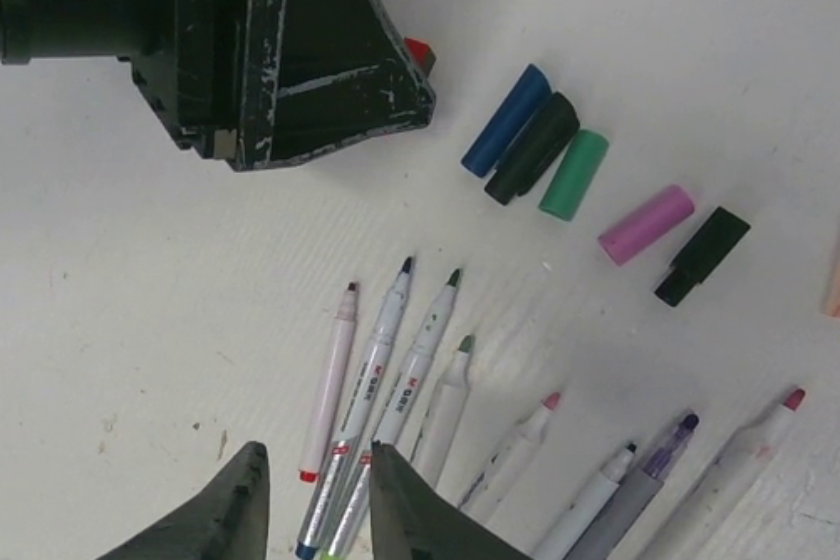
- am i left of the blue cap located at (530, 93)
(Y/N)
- Y
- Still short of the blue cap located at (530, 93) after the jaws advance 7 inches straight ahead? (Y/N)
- N
